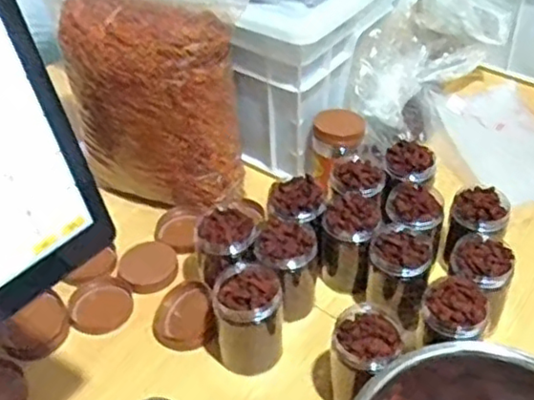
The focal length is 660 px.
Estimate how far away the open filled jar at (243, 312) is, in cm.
80.3
